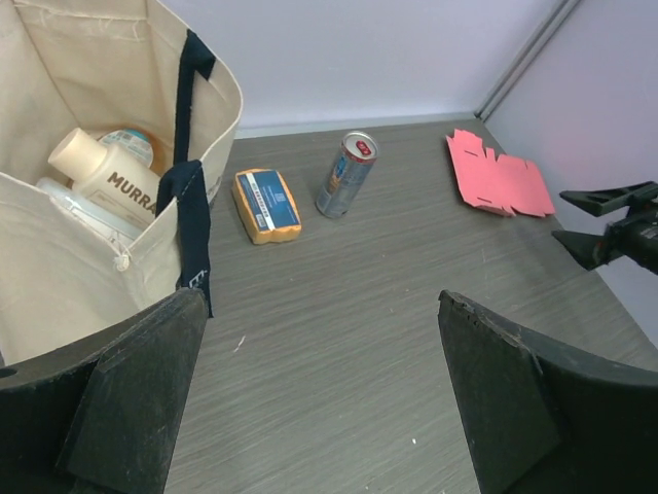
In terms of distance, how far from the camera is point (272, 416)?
1.481 ft

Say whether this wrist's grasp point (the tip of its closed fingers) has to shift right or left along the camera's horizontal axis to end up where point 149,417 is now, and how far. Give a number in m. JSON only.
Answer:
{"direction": "left", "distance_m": 0.043}

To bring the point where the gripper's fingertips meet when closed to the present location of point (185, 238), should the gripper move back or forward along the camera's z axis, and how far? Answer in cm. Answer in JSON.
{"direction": "forward", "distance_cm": 15.0}

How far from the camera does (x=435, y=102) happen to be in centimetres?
85.6

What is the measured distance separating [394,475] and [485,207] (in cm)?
48.5

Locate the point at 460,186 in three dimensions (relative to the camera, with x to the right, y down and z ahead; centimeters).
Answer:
(23.9, -11.5, 74.0)

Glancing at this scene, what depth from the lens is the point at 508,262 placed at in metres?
0.696

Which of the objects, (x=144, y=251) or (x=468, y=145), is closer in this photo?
(x=144, y=251)

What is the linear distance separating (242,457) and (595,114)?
82.7 cm

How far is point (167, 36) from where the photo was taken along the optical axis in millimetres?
378

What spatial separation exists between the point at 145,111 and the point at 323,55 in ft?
0.944

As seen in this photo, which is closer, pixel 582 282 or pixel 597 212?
pixel 597 212

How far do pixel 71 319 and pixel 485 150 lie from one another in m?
0.800

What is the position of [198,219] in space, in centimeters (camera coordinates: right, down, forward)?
(-10.0, -2.2, 30.7)

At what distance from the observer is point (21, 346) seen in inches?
13.44

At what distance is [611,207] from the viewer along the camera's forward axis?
568 mm

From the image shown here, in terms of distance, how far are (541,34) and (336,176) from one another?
22.45 inches

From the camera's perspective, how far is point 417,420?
0.499 m

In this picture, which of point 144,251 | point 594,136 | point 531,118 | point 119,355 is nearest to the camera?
point 119,355

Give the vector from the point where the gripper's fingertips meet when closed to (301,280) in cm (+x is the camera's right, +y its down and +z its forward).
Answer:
(-3.5, 2.4, 40.4)

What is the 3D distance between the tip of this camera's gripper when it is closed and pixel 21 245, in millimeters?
248

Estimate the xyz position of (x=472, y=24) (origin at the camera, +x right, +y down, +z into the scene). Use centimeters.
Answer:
(25.2, -39.8, 70.8)

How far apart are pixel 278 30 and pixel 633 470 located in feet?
2.018

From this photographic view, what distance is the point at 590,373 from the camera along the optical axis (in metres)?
0.070

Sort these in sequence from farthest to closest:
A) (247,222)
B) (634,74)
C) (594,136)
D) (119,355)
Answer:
(594,136), (634,74), (247,222), (119,355)

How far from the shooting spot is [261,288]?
52.8cm

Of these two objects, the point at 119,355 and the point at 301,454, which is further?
the point at 301,454
